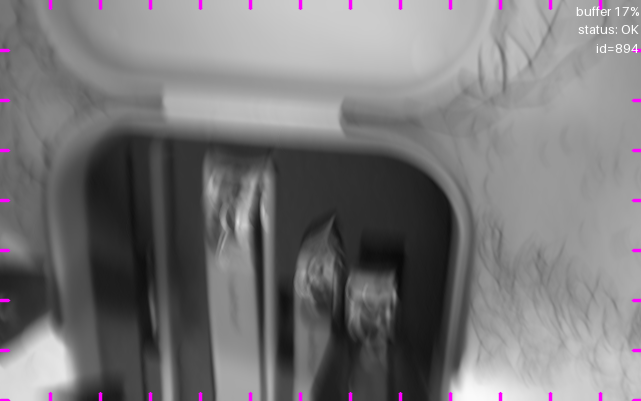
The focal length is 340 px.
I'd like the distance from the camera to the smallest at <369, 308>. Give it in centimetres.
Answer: 9.0
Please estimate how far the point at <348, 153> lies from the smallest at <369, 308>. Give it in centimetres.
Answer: 3.8
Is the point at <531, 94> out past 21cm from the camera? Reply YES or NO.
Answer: NO.
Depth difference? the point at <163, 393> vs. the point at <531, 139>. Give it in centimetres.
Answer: 3.0
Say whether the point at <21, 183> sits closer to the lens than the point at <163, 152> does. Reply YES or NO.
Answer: NO.
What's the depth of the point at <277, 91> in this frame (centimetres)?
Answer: 8.3
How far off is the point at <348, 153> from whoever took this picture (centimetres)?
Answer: 8.6
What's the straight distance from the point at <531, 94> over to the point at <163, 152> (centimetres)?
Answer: 9.8
